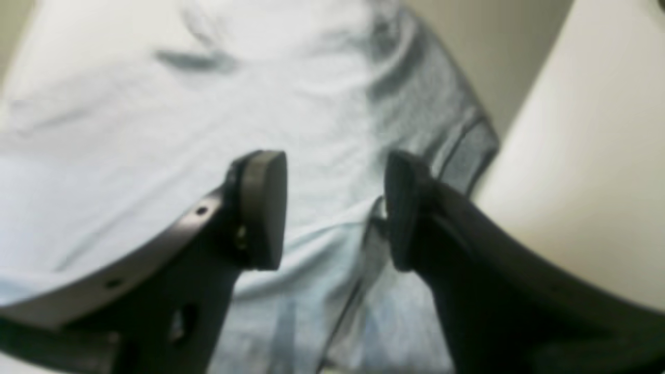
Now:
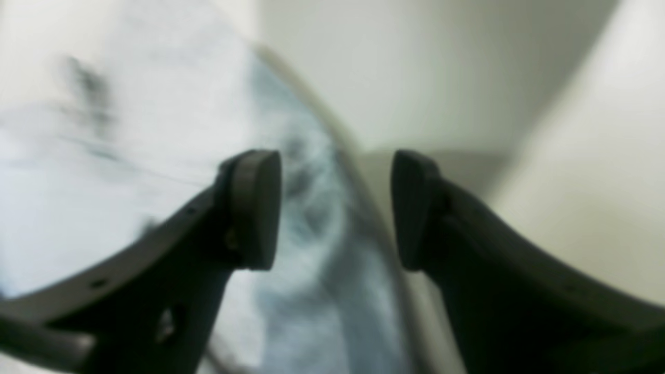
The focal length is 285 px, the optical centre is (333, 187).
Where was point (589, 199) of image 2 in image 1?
[569, 63]
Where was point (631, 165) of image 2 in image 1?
[581, 46]
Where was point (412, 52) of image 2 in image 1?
[458, 23]
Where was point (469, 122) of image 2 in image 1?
[498, 45]
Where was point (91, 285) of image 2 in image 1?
on the gripper
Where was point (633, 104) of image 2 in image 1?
[570, 25]
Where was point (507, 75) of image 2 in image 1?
[510, 24]
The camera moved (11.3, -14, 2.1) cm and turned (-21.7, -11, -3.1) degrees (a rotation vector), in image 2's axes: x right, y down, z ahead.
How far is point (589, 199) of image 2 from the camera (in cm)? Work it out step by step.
Match in image 1: (569, 63)
Lens distortion: small
Corrected for the turn = (569, 63) rotated by (21.7, 11, 3.1) degrees = (813, -140)
Shift in y = -140 - 199 = -339 px
Pixels from centre = -140 - 187 = -327 px
Depth = (focal length * move down - pixels from centre * move ahead) / shift = (285 * (-14) - (-327) * 2.1) / (-339) = (-3990 - (-686.7)) / (-339) = -3303.3 / (-339) = 9.7 cm
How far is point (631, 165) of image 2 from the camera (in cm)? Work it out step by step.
Match in image 1: (581, 46)
Lens distortion: small
Corrected for the turn = (581, 46) rotated by (21.7, 11, 3.1) degrees = (858, -183)
Shift in y = -183 - 165 = -348 px
Pixels from centre = -183 - 187 = -370 px
Depth = (focal length * move down - pixels from centre * move ahead) / shift = (285 * (-14) - (-370) * 2.1) / (-348) = (-3990 - (-777)) / (-348) = -3213 / (-348) = 9.2 cm
